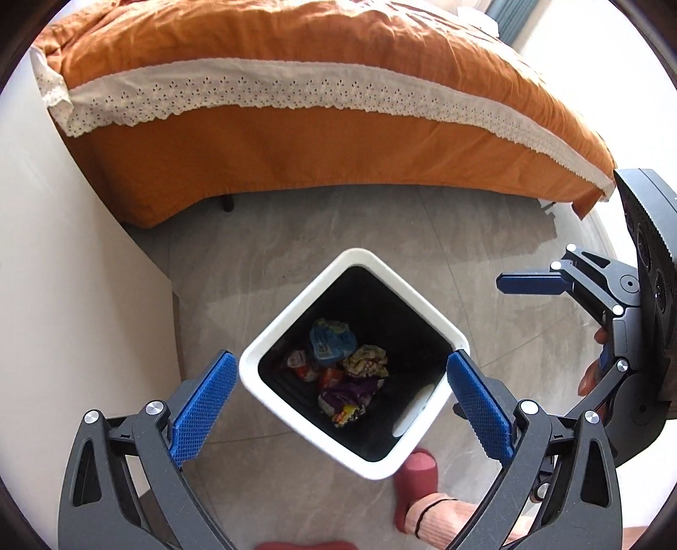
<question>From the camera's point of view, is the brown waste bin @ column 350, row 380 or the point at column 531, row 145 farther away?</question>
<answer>I don't see any brown waste bin in this image.</answer>
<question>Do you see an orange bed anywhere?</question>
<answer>yes</answer>
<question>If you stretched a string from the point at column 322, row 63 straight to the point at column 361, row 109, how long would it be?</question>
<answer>11.2 centimeters</answer>
